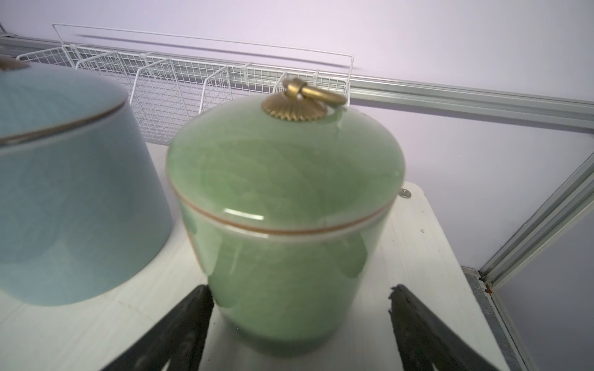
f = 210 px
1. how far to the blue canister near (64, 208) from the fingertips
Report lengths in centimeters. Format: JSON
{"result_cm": 10.4}
